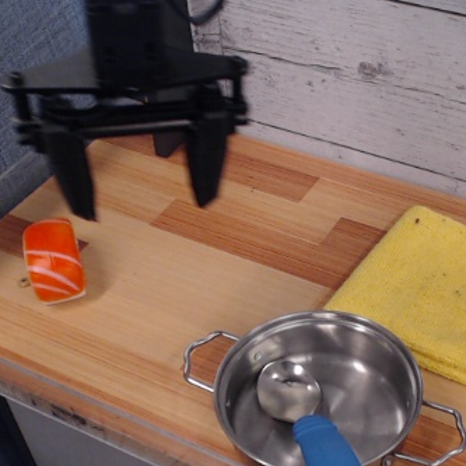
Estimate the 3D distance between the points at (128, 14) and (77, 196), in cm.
8.7
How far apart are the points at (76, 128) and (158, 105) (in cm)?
3.8
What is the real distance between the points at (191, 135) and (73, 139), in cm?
5.9
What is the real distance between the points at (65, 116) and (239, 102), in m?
0.076
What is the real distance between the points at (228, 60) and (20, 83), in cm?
8.8
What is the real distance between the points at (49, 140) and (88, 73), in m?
0.033
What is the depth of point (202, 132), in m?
0.374
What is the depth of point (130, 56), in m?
0.345
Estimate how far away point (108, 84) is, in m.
0.350
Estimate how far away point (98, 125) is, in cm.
36.8
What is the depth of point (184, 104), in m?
0.379
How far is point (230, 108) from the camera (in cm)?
38.1
